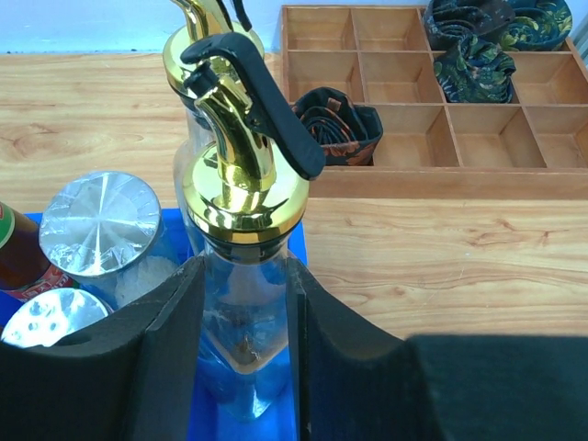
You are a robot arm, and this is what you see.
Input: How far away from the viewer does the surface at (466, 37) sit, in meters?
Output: 0.444 m
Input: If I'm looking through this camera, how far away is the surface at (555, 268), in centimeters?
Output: 40.2 cm
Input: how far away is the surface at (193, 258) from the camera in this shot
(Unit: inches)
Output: 5.5 in
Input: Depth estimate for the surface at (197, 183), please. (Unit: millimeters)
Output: 115 mm
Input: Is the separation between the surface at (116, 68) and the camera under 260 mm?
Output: nope
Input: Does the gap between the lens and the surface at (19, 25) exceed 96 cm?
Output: nope
